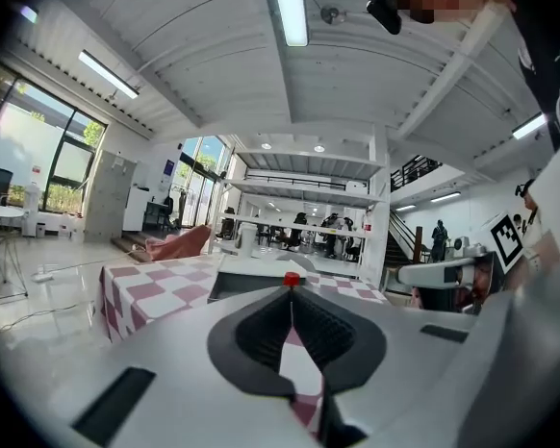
Q: Estimate depth: the point at (324, 286). Use cm.
A: 51cm
Q: Estimate depth: the point at (255, 128). Use cm.
A: 229cm
Q: Estimate depth: the point at (227, 222). Use cm.
A: 553cm
